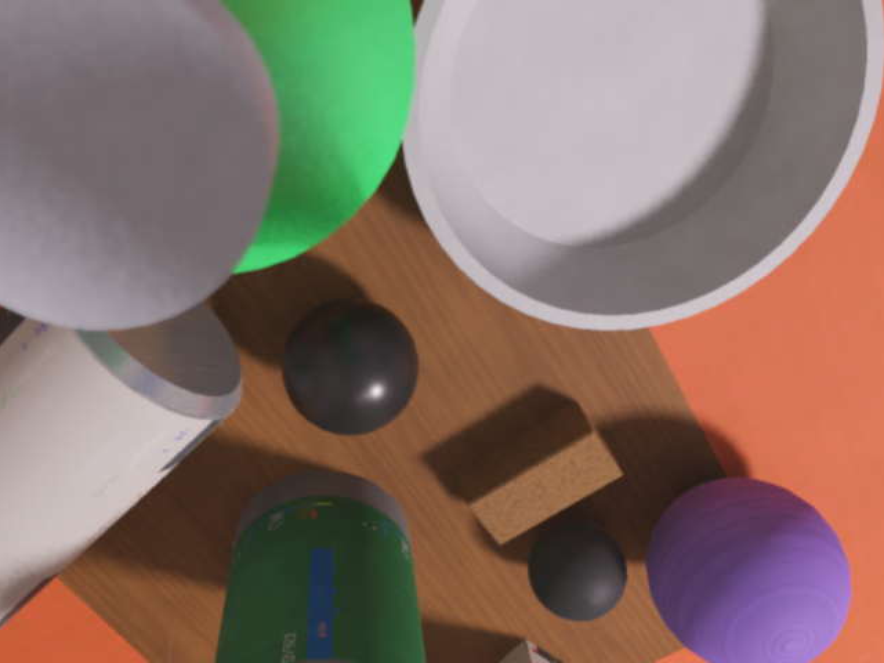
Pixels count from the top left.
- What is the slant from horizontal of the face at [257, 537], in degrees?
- 90 degrees
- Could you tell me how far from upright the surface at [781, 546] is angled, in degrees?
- 33 degrees
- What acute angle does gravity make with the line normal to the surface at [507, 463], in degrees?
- 90 degrees
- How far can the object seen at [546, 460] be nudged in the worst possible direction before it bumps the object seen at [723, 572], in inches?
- 1.0 inches
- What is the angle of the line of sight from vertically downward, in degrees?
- 27 degrees
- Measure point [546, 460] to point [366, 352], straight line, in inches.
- 3.2 inches
